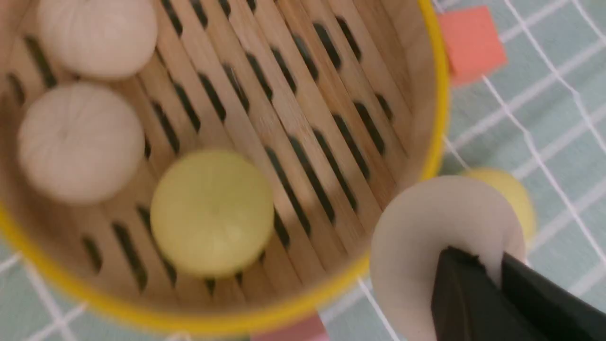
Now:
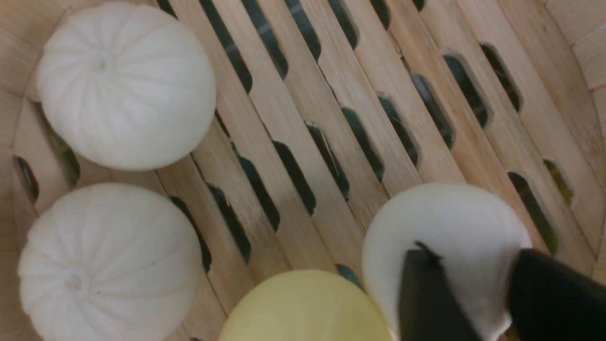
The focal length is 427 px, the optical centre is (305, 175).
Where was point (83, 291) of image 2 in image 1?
[69, 142]
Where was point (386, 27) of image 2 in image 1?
[275, 0]
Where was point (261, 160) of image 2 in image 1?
[188, 84]
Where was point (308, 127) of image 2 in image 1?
[222, 64]
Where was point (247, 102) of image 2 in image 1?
[179, 43]
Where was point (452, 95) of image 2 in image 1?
[318, 48]
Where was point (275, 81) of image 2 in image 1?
[199, 30]
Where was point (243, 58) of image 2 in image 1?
[176, 14]
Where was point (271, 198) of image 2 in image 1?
[195, 110]
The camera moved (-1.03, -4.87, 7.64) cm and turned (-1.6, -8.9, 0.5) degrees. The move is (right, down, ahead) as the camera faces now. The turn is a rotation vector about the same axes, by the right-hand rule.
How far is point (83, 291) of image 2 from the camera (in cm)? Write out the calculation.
In image 1: (69, 142)
Lens distortion: small
Without the rotation = (69, 142) rotated by (1.6, 8.9, -0.5) degrees = (149, 134)
Shift in y = 134 - 291 = -157 px
Pixels from centre = 134 - 175 = -41 px
Depth = (focal length × move down - pixels from centre × move ahead) / shift = (427 × (-4.87) - (-41) × 7.64) / (-157) = (-2079.49 - (-313.24)) / (-157) = -1766.25 / (-157) = 11.2 cm
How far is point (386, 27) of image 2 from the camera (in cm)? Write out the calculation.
In image 1: (275, 0)
Lens distortion: small
Without the rotation = (275, 0) rotated by (1.6, 8.9, -0.5) degrees = (340, -14)
Shift in x = 340 - 386 = -46 px
Pixels from centre = 340 - 305 = 35 px
Depth = (focal length × move right - pixels from centre × move ahead) / shift = (427 × (-1.03) - 35 × 7.64) / (-46) = (-439.81 - 267.4) / (-46) = -707.21 / (-46) = 15.4 cm
